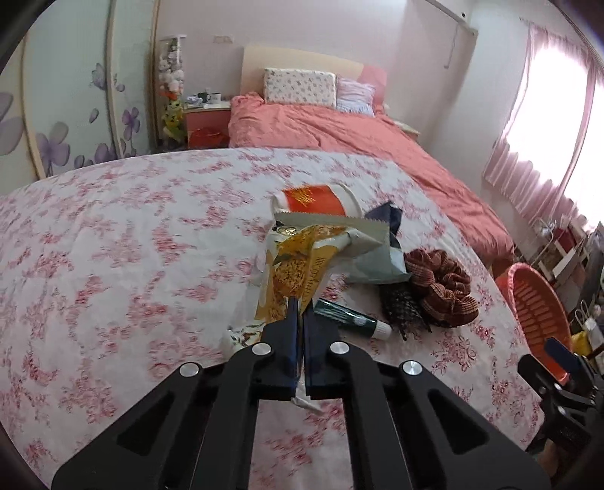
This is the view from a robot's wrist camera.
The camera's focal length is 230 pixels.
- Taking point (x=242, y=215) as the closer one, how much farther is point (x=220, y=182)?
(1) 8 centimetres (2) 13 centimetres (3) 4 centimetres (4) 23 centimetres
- (3) 4 centimetres
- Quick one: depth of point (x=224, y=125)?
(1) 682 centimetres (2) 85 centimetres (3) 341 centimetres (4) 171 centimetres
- (4) 171 centimetres
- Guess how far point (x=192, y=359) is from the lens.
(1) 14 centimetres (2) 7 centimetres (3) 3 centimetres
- (1) 14 centimetres
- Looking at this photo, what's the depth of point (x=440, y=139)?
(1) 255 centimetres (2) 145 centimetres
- (1) 255 centimetres
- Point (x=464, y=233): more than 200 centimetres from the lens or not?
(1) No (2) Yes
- (1) No
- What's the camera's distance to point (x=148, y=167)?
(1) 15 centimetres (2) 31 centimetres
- (2) 31 centimetres
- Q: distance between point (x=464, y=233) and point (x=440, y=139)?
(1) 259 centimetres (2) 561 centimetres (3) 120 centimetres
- (1) 259 centimetres
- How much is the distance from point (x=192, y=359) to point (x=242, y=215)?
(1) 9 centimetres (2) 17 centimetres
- (2) 17 centimetres
